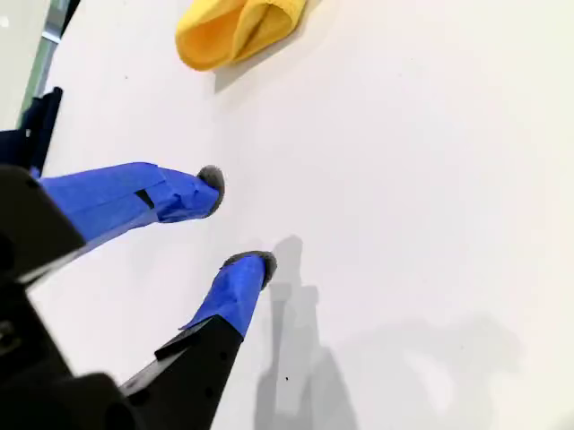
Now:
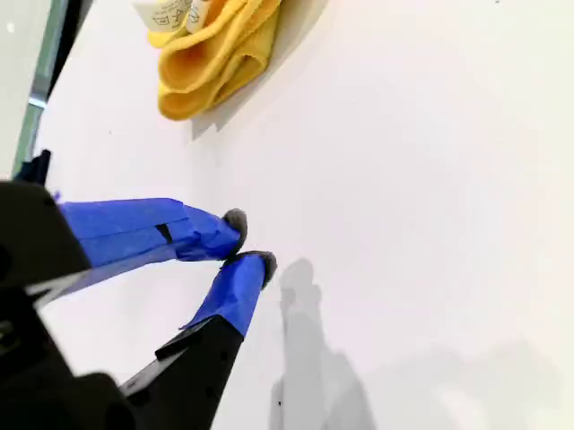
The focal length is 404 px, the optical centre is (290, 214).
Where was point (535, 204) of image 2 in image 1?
out of view
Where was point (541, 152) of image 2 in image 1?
out of view
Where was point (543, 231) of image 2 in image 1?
out of view
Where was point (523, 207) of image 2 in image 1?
out of view
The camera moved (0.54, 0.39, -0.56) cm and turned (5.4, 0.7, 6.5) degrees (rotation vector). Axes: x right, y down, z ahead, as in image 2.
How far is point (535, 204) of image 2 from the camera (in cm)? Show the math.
In image 1: out of view, so can't triangulate
Estimated depth ≈ 12.0 cm
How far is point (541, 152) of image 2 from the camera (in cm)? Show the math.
In image 1: out of view, so can't triangulate
Estimated depth ≈ 12.1 cm
